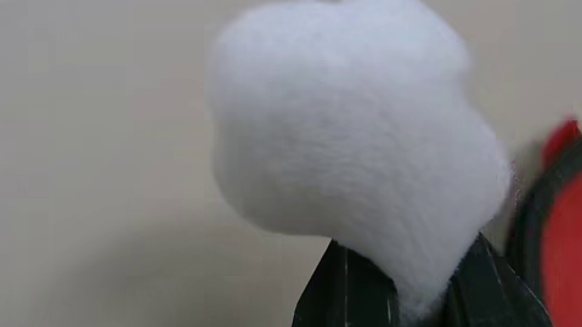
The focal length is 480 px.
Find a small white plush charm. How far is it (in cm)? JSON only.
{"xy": [352, 139], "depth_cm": 6.3}
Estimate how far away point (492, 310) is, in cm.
6.4
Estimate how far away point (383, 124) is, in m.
0.06
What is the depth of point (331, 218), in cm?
6.7
